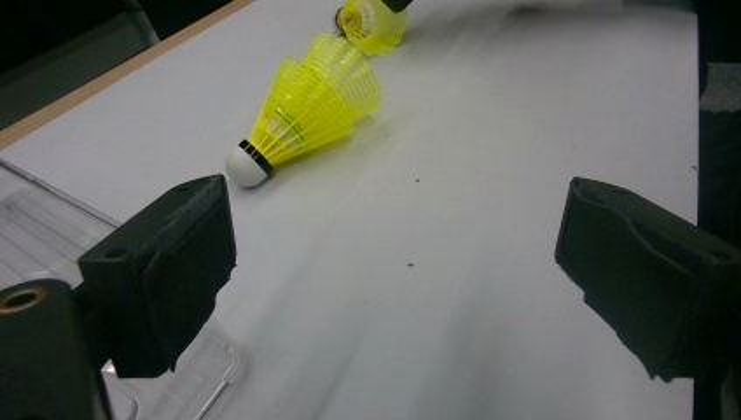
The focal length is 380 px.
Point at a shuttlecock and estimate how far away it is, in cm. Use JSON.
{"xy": [310, 112], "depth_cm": 24.4}
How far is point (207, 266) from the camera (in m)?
0.083
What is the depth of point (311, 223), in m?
0.221
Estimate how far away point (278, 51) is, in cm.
39.7
